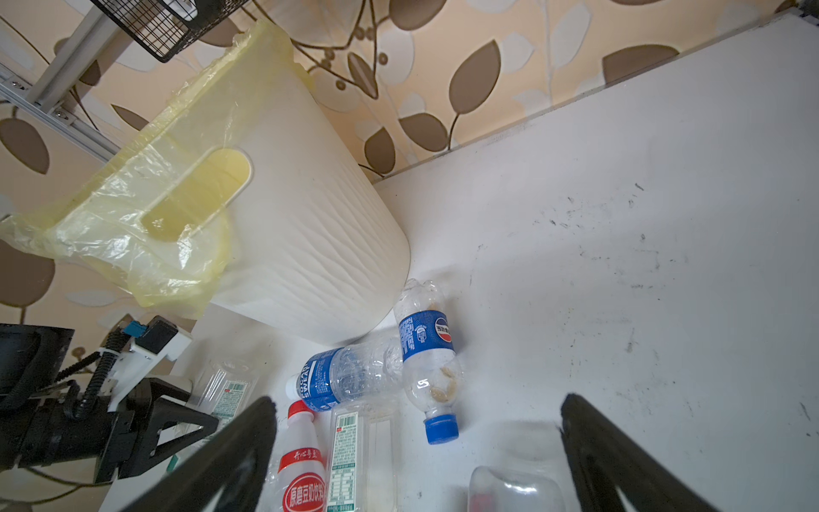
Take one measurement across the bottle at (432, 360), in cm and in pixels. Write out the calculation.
Actual size ≈ 5.4 cm
Endpoints: (403, 364), (455, 357)
Apparent size = sqrt((455 - 403)^2 + (364 - 357)^2) = 52 px
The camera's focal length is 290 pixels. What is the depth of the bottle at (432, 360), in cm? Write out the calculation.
Depth = focal length * actual size / apparent size = 290 * 5.4 / 52 = 30.1 cm
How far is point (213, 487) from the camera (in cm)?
7.1
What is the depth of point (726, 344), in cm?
23.1
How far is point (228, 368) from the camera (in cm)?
53.3
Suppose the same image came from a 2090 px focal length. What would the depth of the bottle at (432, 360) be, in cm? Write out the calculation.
Depth = focal length * actual size / apparent size = 2090 * 5.4 / 52 = 217.0 cm
